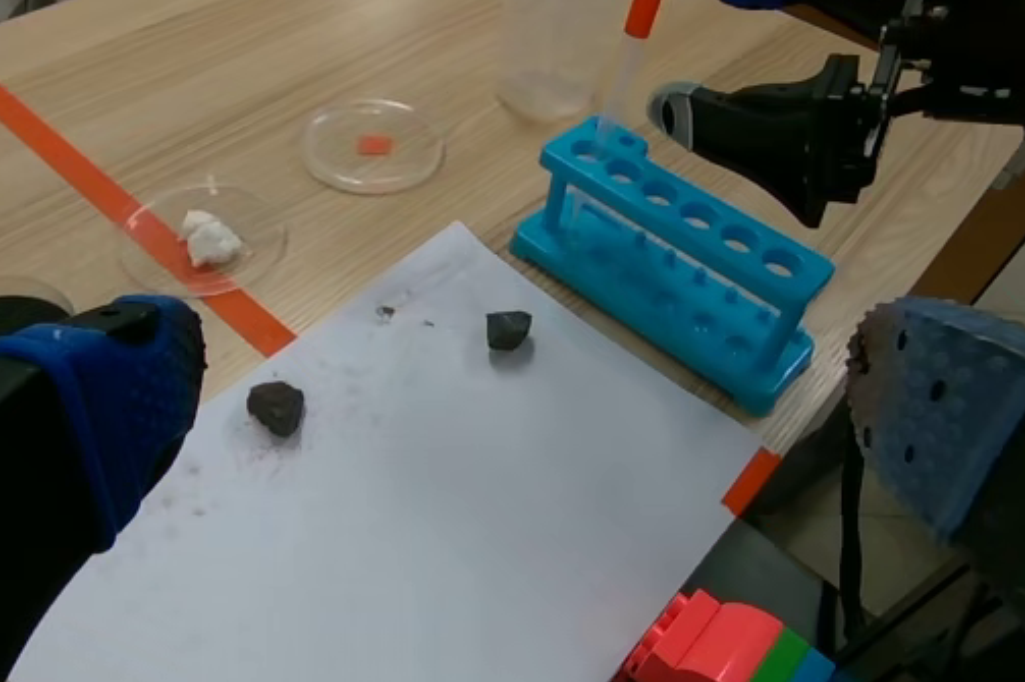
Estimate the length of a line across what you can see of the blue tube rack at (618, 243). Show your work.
Actual size ≈ 16.0 cm
Opposite edges: (551, 178), (812, 352)
Size in pixels = √((812 − 551)² + (352 − 178)²) = 314 px
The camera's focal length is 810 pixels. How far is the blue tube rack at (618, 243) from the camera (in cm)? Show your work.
Distance = focal length × actual size ÷ size in pixels = 810 × 16.0 ÷ 314 = 41.3 cm
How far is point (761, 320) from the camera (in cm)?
40.3
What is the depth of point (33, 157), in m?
0.480
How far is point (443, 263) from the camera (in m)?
0.434
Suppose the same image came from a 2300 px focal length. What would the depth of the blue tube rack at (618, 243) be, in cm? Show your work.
Distance = focal length × actual size ÷ size in pixels = 2300 × 16.0 ÷ 314 = 117.2 cm
